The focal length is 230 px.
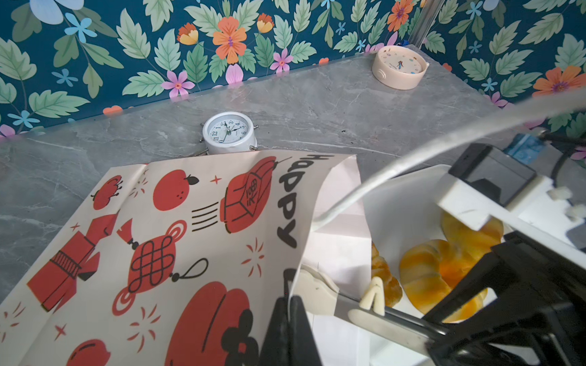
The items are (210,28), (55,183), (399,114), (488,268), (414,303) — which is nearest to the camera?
(488,268)

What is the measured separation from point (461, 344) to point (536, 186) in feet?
0.36

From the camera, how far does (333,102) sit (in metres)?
0.50

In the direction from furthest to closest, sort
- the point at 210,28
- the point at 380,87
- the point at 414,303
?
the point at 380,87 → the point at 210,28 → the point at 414,303

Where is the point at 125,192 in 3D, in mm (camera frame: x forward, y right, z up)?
(233, -174, -9)

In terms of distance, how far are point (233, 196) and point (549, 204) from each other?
0.633ft

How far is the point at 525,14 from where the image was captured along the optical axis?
0.52 m

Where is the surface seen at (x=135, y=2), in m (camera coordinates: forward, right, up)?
(0.353, -0.249, 0.268)

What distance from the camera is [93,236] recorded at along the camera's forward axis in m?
0.21

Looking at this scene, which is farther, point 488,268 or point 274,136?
point 274,136

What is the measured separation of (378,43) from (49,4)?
2.340 ft

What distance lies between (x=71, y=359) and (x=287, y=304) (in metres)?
0.17

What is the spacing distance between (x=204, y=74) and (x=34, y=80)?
266 millimetres

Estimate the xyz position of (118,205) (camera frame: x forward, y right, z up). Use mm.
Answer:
(225, -176, -20)

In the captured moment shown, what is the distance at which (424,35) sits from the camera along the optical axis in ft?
2.32

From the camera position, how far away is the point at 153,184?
0.721 ft

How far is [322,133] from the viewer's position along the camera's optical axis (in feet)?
1.47

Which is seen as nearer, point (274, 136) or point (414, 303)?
point (414, 303)

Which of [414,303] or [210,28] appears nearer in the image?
[414,303]

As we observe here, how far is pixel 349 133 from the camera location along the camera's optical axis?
1.494ft

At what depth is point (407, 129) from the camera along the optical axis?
1.583 ft

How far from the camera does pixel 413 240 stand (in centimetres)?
34.3

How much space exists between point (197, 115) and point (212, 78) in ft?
0.36
